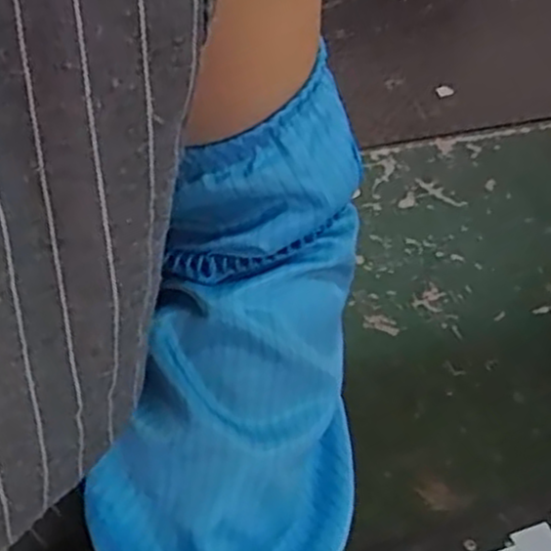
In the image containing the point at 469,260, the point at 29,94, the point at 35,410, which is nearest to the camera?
the point at 29,94

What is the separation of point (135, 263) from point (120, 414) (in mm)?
62

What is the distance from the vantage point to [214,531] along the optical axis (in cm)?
28.9

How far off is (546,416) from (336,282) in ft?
4.301

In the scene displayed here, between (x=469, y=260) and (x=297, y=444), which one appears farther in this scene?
(x=469, y=260)

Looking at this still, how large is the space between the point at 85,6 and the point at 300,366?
0.197m

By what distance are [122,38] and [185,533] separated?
19.8 centimetres

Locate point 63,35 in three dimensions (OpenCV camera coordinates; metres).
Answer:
(-0.040, -0.046, 0.153)

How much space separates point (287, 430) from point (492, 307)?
60.16 inches

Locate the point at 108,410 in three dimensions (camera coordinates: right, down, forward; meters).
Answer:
(-0.047, 0.038, 0.220)

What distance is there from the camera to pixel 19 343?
18.1cm

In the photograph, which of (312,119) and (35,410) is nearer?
(35,410)

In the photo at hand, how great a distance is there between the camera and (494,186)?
2152 mm

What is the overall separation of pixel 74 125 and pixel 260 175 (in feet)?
0.417

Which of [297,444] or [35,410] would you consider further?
[297,444]

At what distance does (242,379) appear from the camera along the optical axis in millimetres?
311

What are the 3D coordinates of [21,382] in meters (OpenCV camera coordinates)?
(-0.060, 0.026, 0.187)

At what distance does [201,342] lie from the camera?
0.316 m

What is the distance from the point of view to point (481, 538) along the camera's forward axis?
1.699 feet

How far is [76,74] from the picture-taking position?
0.157m

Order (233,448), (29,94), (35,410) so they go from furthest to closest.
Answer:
1. (233,448)
2. (35,410)
3. (29,94)

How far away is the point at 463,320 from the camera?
175.4 centimetres

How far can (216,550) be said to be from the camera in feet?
0.942
